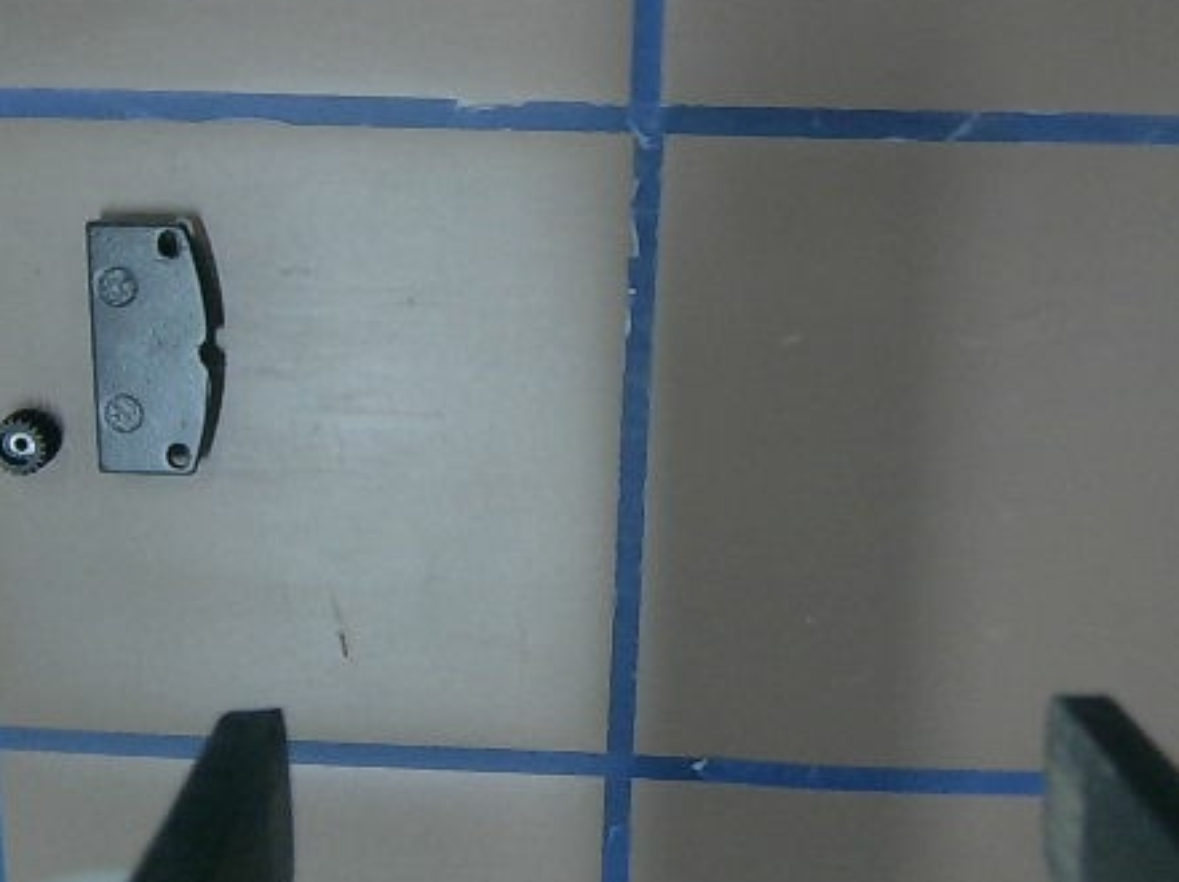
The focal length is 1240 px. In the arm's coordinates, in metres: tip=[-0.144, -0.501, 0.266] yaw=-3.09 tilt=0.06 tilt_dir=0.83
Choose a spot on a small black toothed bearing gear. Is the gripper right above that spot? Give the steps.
Small black toothed bearing gear: at (28, 439)
Where the gripper would land: (633, 334)
Gap right in the image ≈ -0.212 m
Gap up in the image ≈ -0.033 m
Image right, in the arm's axes = (cos(yaw), sin(yaw)) = (cos(-3.09), sin(-3.09)) = (-0.999, -0.052)
Image up, in the arm's axes = (-sin(yaw), cos(yaw)) = (0.052, -0.999)
Move = gap right × image right + gap up × image up = -0.212 × (-0.999, -0.052) + (-0.033) × (0.052, -0.999) = (0.210, 0.044) m
Target = tip + move = (-0.144, -0.501) + (0.210, 0.044) = (0.066, -0.457) m
Length of the move = √(0.210² + 0.044²) = 0.215 m
Lined up (within 0.02 m)? 0.215 ≥ 0.02, so no
